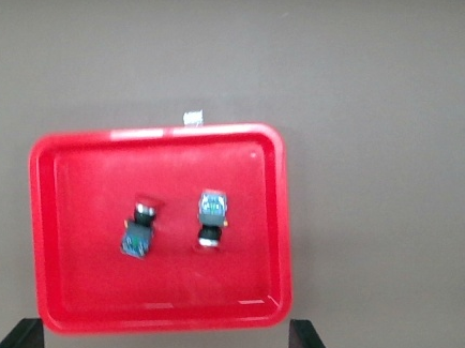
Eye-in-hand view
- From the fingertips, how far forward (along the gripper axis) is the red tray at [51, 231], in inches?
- 15 in
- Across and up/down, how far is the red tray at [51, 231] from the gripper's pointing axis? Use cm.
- left: 18 cm; down: 5 cm
